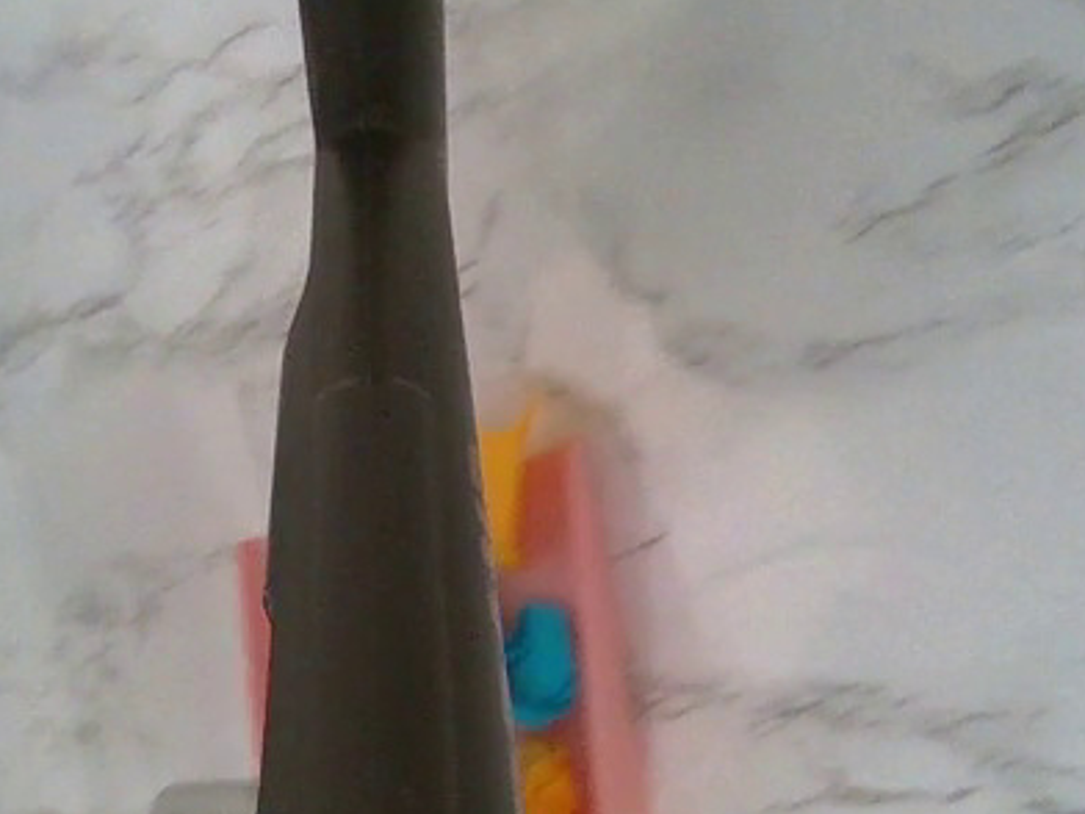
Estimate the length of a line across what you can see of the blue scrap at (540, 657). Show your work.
True size ≈ 3.3 cm
Opposite edges: (535, 601), (548, 728)
Apparent size = sqrt((548 - 535)^2 + (728 - 601)^2) = 128 px
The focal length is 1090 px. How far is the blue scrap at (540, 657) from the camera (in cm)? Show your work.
Distance from the camera = focal length * true size / apparent size = 1090 * 3.3 / 128 = 28.1 cm
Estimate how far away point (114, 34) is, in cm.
40.0
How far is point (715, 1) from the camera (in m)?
0.245
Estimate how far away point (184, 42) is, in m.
0.374
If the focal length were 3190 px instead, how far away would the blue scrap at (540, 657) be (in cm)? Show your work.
Distance from the camera = focal length * true size / apparent size = 3190 * 3.3 / 128 = 82.2 cm
